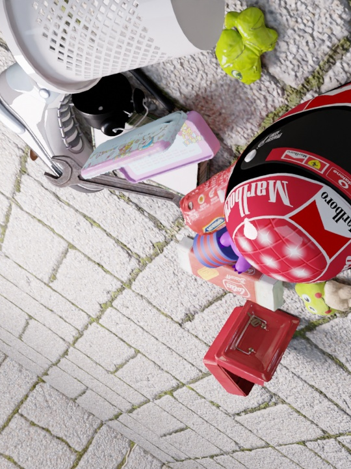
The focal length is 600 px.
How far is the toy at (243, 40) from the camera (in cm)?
74.5
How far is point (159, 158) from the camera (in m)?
0.949
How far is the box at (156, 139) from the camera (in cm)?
88.5
